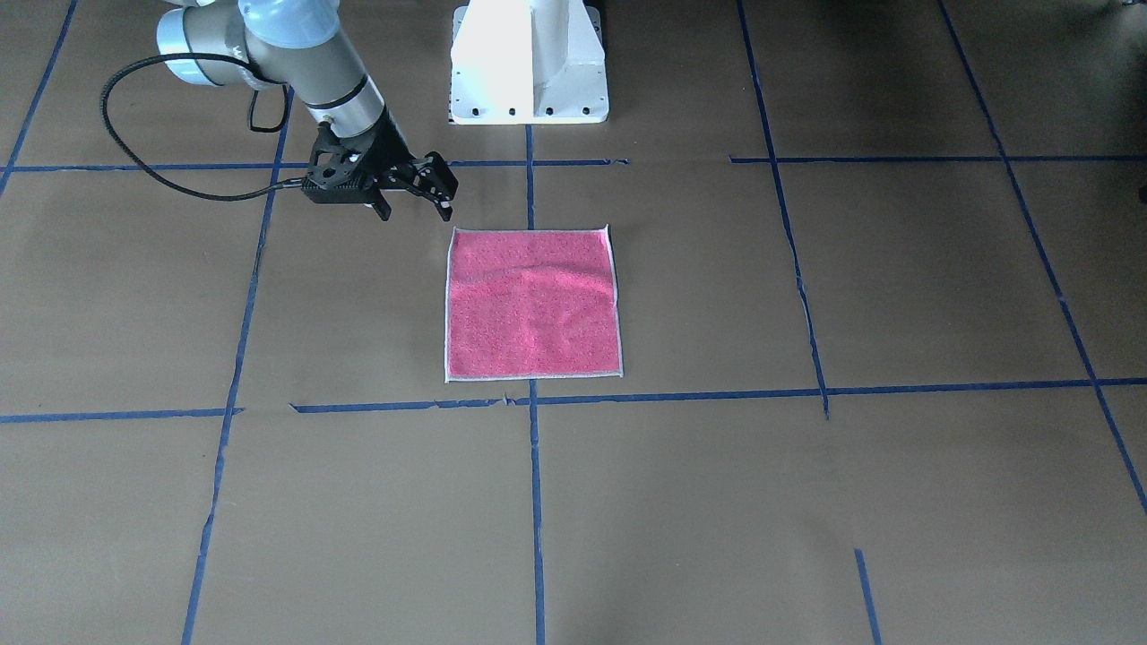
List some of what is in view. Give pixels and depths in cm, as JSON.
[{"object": "pink and grey towel", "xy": [521, 304], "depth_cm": 88.7}]
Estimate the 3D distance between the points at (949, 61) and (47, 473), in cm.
154.4
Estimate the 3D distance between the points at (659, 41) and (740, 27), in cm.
15.7
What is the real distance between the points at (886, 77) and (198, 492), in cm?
126.9
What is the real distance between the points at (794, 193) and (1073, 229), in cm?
44.9
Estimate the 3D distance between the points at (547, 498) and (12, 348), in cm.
74.6
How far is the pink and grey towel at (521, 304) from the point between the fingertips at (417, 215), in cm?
18.7
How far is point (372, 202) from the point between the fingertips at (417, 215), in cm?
6.1
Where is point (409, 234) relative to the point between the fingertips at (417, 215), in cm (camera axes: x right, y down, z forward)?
-3.6, 1.2, 9.2
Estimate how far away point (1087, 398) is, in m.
0.875
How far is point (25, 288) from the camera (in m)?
0.869
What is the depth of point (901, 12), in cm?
118.2
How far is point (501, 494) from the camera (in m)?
0.782
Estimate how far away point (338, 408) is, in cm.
81.7
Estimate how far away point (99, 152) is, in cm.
96.7
